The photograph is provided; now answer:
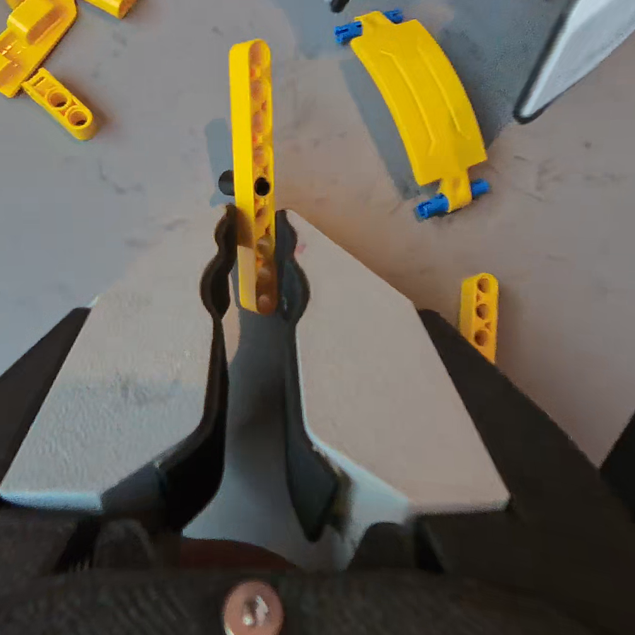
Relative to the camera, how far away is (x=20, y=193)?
0.135m

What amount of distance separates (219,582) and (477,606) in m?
0.026

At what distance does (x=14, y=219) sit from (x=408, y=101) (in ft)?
0.398

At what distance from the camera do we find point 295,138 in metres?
0.157

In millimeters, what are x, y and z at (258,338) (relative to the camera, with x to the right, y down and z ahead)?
(-18, 5, 150)

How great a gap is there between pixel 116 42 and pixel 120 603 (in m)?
0.154

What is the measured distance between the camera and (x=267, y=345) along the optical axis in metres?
0.150

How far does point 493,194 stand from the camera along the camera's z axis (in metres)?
0.173

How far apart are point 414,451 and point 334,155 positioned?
0.365 feet

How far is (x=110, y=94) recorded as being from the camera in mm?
143

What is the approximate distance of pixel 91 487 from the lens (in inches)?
2.57

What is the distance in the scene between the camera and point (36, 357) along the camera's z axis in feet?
0.265

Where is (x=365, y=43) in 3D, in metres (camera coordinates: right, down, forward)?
(0.015, -0.087, 0.153)

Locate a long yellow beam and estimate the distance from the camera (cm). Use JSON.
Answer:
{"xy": [253, 154], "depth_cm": 12.6}

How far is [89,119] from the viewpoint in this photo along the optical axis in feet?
0.440
